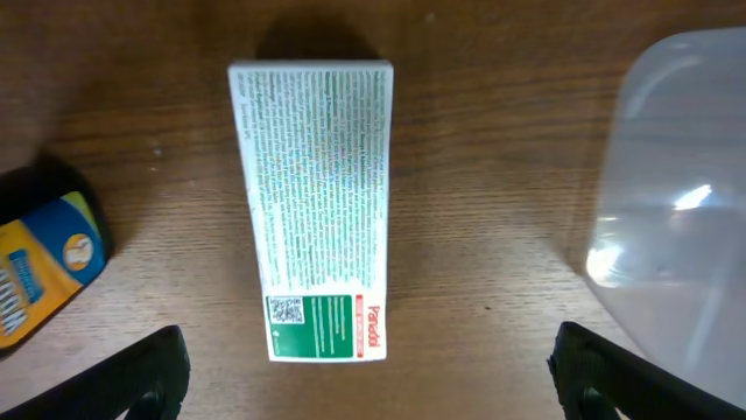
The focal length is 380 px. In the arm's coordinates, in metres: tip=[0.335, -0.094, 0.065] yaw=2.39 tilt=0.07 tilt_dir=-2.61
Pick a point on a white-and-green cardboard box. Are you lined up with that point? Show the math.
White-and-green cardboard box: pixel (317, 210)
Spot straight below the gripper: (369, 250)
Gap right in the image ≈ -0.019 m
Gap up in the image ≈ 0.016 m
Image right, in the arm's axes = (cos(yaw), sin(yaw)) = (cos(2.39), sin(2.39)) = (-0.731, 0.683)
Image up, in the arm's axes = (-sin(yaw), cos(yaw)) = (-0.683, -0.731)
Move = gap right · image right + gap up · image up = -0.019 · (-0.731, 0.683) + 0.016 · (-0.683, -0.731) = (0.003, -0.025) m
New position = tip + move = (0.335, -0.094) + (0.003, -0.025) = (0.338, -0.119) m
Distance to move = √(0.003² + (-0.025)²) = 0.025 m
Lined up (within 0.02 m)? 0.025 ≥ 0.02, so no
